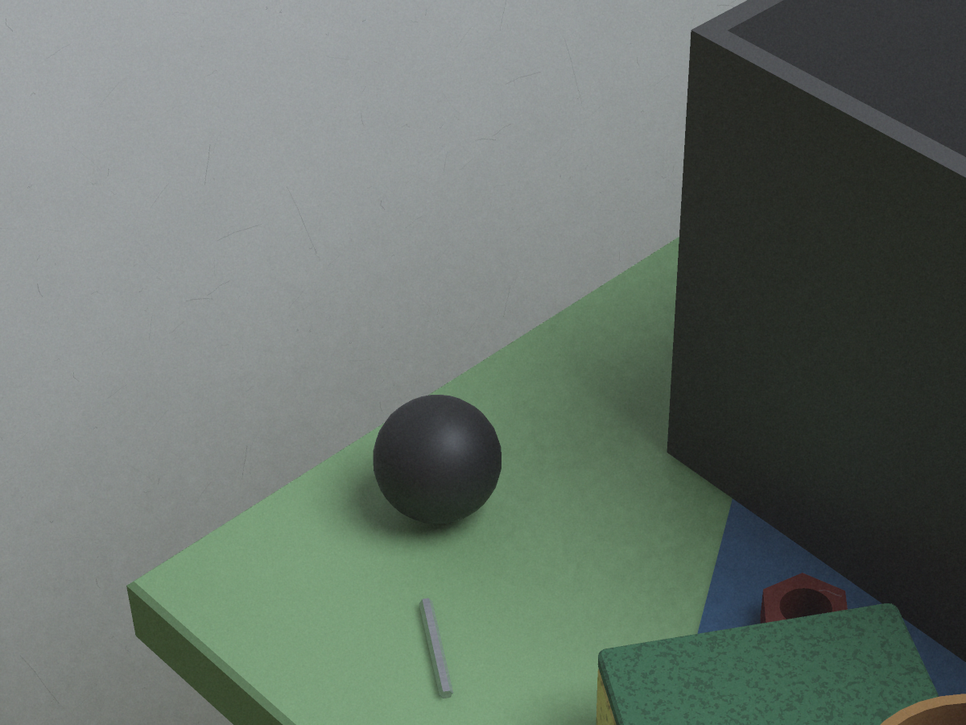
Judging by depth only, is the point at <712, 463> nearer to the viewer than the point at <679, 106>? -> yes
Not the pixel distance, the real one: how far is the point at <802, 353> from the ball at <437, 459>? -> 12.2 centimetres
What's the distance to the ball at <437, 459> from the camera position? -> 67.4 centimetres
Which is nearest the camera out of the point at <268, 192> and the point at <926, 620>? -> the point at <926, 620>
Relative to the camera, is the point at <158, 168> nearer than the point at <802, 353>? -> no
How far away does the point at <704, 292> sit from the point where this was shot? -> 66.7 centimetres
